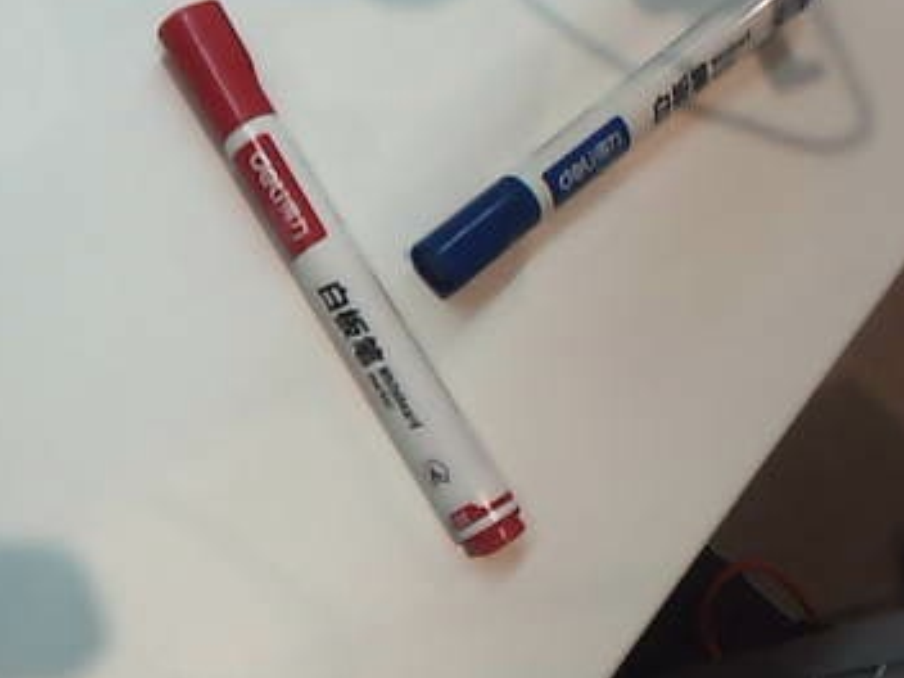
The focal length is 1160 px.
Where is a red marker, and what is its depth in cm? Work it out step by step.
Pixel: (401, 386)
Opposite edges: (179, 12), (499, 548)
Size in pixels = √((499 − 179)² + (548 − 12)²) = 624 px
Physical size ≈ 14.3 cm
Distance from the camera = focal length × physical size ÷ size in pixels = 1160 × 14.3 ÷ 624 = 26.6 cm
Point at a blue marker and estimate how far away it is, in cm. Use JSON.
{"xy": [669, 78], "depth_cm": 29.7}
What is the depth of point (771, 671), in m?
0.726
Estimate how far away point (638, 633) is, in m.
0.275
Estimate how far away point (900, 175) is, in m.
0.327
